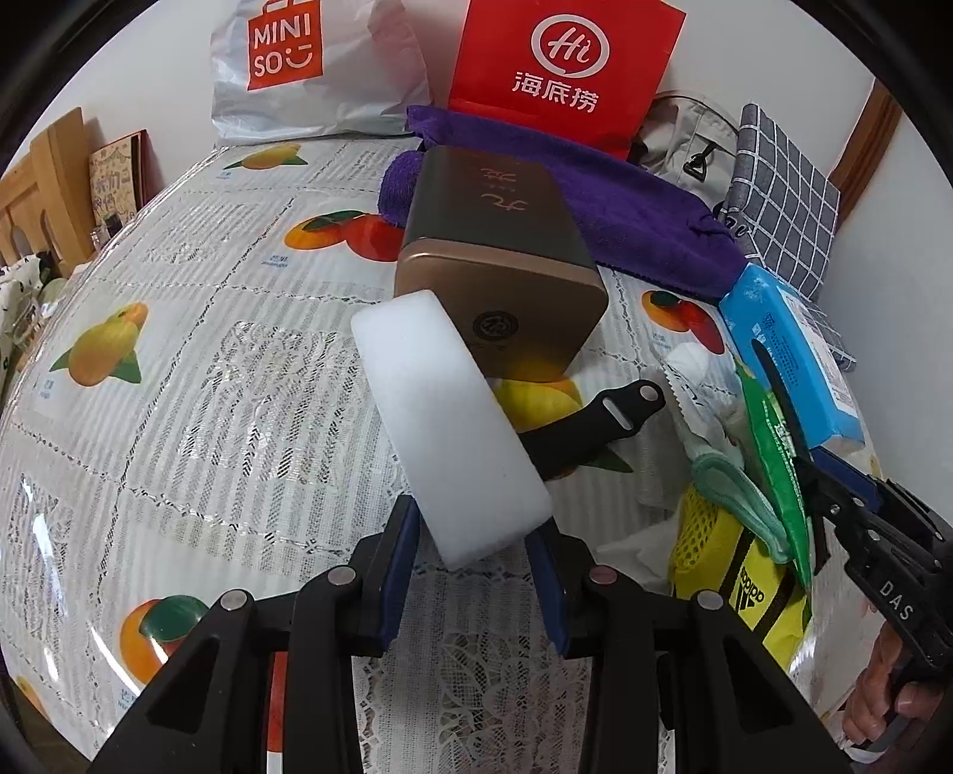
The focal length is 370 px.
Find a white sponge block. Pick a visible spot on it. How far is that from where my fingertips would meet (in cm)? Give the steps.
Where the fingertips would meet: at (470, 509), depth ≈ 13.1 cm
White sponge block: at (481, 495), depth ≈ 9.0 cm
Ahead = object depth − fingertip depth = 9.0 − 13.1 = -4.1 cm
Right of the fingertips ≈ 0.3 cm
Down from the fingertips ≈ -1.4 cm
Straight-line distance = √(ahead² + right² + down²) = √((-4.1)² + 0.3² + (-1.4)²) = 4.3 cm
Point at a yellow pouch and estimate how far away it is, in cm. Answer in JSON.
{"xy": [716, 552], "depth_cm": 9.9}
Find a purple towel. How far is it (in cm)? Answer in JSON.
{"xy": [679, 246], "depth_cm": 22.1}
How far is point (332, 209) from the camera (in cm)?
21.7
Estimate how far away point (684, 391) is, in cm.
12.5
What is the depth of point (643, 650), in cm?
5.0
